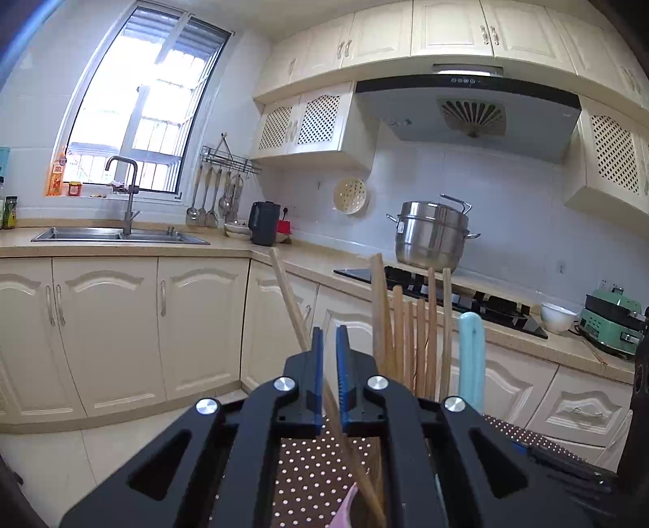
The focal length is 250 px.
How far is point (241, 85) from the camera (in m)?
1.263
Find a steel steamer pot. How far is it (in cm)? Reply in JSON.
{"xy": [432, 236], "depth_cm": 82.8}
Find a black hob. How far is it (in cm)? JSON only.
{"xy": [462, 298], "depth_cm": 73.5}
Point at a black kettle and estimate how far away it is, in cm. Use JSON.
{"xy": [264, 223], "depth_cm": 127.7}
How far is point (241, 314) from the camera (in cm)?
112.2
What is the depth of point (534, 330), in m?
0.533
